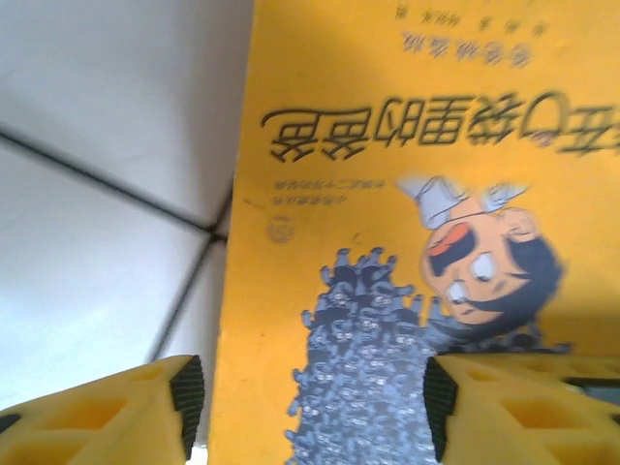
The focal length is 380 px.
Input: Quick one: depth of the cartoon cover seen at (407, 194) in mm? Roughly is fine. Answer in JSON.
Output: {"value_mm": 121}
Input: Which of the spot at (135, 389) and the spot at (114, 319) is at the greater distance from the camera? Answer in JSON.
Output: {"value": "spot at (114, 319)"}
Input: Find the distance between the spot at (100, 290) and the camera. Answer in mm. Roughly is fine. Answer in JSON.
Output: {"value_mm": 131}
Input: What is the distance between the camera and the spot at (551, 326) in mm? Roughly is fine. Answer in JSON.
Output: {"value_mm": 129}
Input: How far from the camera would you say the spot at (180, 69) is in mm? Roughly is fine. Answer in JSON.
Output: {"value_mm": 137}
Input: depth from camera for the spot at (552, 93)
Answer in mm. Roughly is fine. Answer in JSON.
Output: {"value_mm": 117}
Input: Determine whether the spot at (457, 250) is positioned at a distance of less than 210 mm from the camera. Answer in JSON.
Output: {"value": true}
